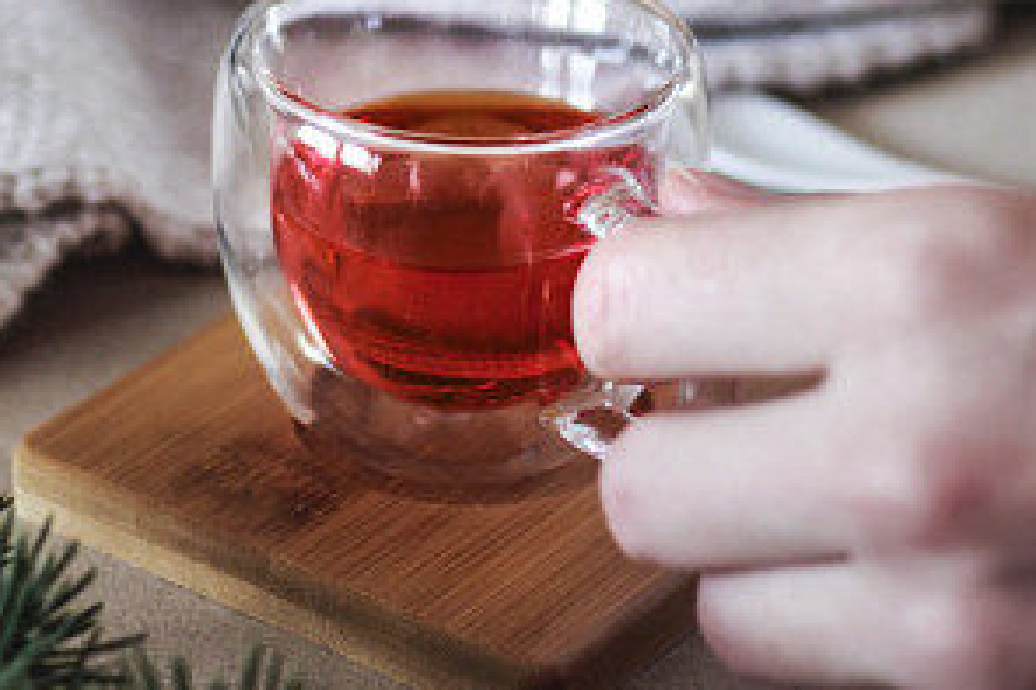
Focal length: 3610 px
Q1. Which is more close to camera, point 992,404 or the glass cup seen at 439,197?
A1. Point 992,404, by the look of it.

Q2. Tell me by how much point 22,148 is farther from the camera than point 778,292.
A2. Close to 11.5 cm.

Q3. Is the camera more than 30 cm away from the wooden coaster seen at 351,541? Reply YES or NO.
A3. YES

